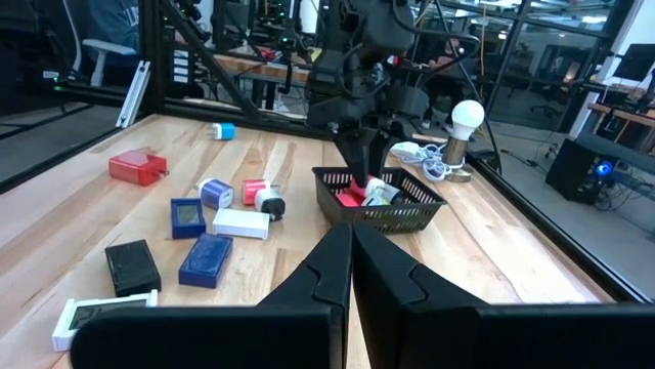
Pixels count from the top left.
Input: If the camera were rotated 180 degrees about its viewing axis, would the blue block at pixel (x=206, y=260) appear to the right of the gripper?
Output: yes
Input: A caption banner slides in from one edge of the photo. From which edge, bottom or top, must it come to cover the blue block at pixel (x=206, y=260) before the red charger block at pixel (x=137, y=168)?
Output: bottom
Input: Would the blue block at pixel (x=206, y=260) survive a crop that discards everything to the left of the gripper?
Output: no
